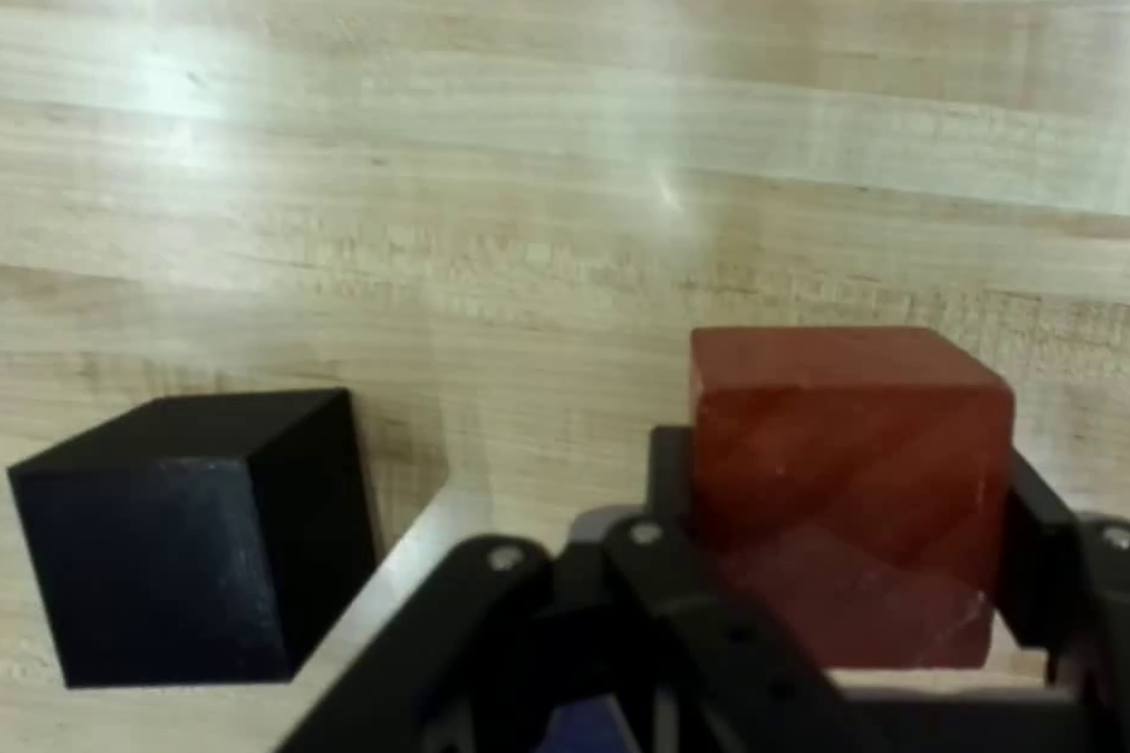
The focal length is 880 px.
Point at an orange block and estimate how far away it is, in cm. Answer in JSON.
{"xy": [854, 416], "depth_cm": 13.7}
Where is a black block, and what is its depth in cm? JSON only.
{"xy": [195, 512], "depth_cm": 23.1}
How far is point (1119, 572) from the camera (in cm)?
11.5
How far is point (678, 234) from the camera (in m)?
0.271
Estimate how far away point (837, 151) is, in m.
0.261
